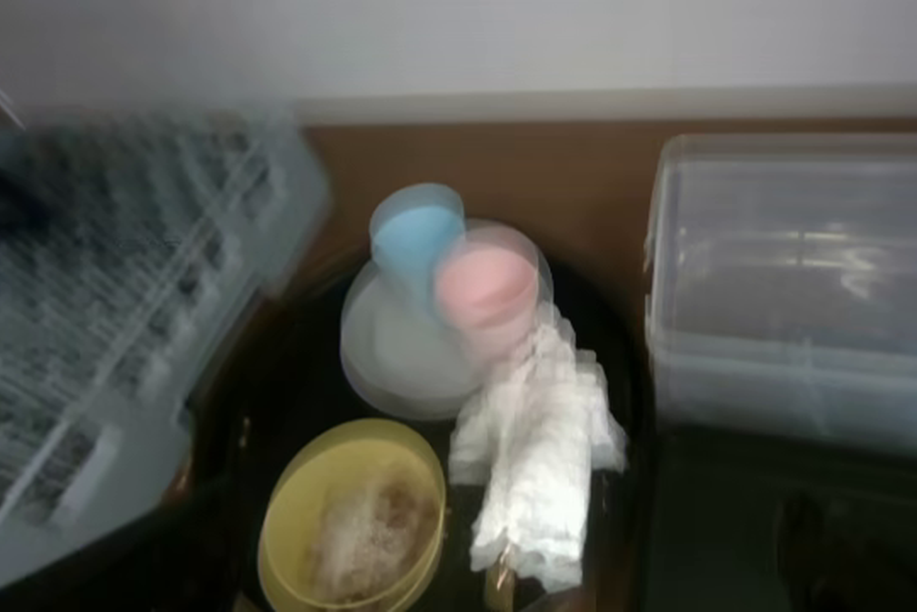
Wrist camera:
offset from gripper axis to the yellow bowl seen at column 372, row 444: left: 10 cm and down: 18 cm
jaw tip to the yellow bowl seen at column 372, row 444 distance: 31 cm
